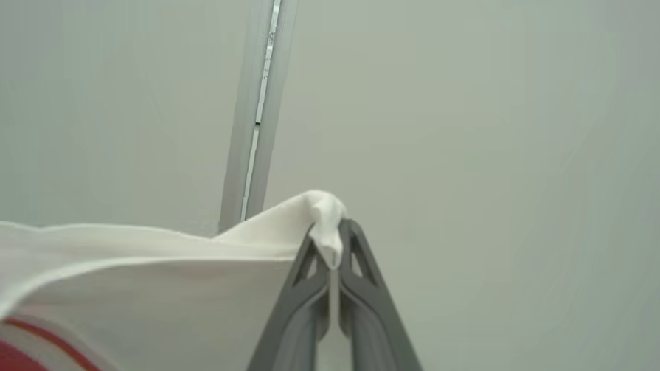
is the camera less than 46 in away from the spot at x=361, y=7
True or false?

true

How far away from the viewer does the spot at x=108, y=204 sit (inches)? Number only.

25.9

Camera distance of the spot at x=489, y=326 (inches)? Number only.

26.6

i need the depth for the spot at x=575, y=361
Use inches. Number only.

26.6

Compute the depth of the spot at x=212, y=109 in camera coordinates. Use inches. Number only.

25.8

